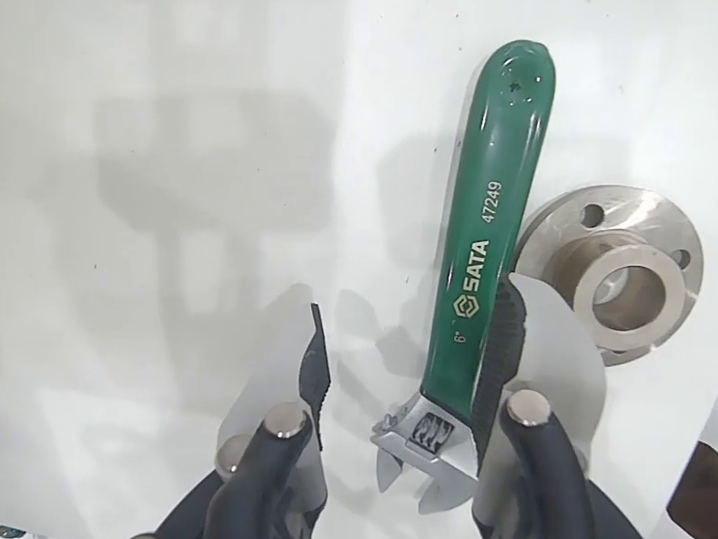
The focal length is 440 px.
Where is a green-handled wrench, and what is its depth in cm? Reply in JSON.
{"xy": [429, 432], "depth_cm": 15.5}
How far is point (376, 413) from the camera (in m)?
0.162
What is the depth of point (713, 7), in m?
0.112
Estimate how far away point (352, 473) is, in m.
0.172
